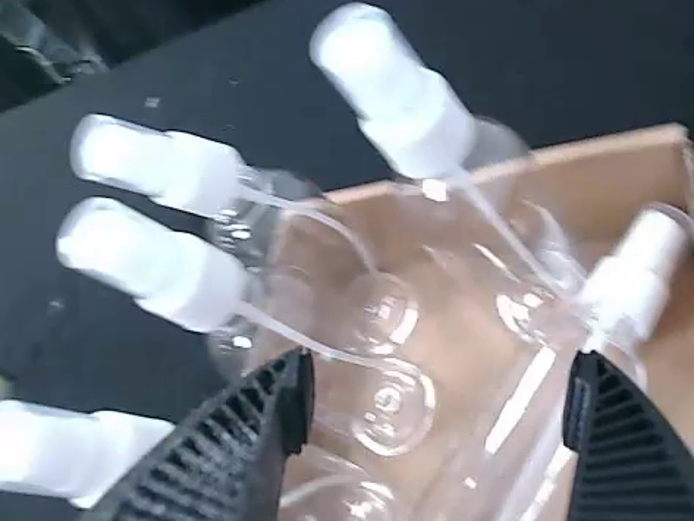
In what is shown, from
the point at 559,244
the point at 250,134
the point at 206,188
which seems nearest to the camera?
the point at 206,188

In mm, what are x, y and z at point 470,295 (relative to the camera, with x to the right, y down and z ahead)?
(48, 14, 257)

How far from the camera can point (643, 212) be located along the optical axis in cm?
22.6

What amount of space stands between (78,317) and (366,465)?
0.219 meters

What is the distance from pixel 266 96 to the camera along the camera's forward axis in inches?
15.11

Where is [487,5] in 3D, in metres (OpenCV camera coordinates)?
(0.068, -0.124, 0.323)

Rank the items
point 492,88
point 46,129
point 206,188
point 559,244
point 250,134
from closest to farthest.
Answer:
point 206,188 → point 559,244 → point 492,88 → point 250,134 → point 46,129

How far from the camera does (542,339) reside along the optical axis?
0.767 feet

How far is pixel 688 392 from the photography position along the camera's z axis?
0.204 m

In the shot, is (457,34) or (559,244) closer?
(559,244)

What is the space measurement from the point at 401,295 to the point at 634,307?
9.3 centimetres

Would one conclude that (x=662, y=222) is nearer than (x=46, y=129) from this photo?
Yes

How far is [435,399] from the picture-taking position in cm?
24.8

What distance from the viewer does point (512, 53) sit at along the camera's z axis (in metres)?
0.301

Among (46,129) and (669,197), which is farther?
(46,129)

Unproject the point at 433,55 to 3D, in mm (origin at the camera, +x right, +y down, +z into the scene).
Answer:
(43, -101, 327)

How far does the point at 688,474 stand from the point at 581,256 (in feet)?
0.531

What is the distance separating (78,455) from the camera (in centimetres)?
14.2

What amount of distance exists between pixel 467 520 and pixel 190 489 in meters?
0.154

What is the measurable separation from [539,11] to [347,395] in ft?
0.634

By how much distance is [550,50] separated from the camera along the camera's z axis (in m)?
0.290

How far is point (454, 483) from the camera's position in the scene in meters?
0.231

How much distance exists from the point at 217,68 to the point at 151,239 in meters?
0.292
